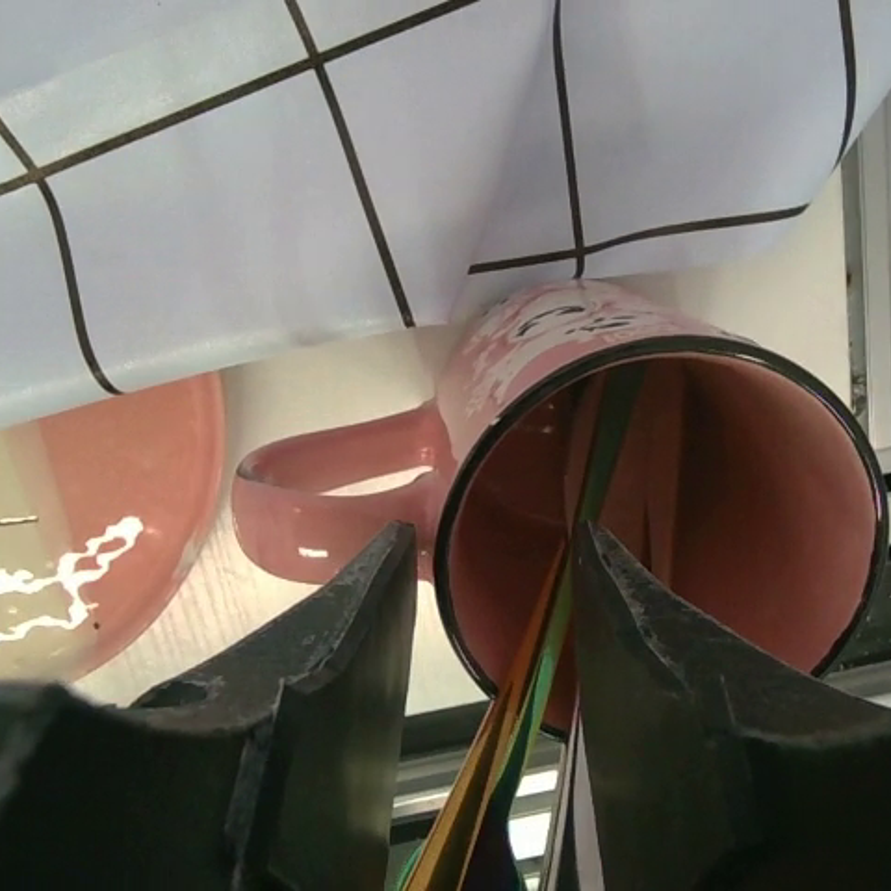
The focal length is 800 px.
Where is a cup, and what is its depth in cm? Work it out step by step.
Location: (748, 509)
Edges: (232, 507), (875, 463)
Span in the image = sqrt((875 - 232)^2 + (507 - 463)^2) = 645 px
Actual span: about 12.8 cm
Distance = focal length * actual span / span in the image = 800 * 12.8 / 645 = 15.9 cm
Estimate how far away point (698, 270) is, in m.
0.24
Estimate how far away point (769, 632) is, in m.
0.16
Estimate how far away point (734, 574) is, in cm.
17.6
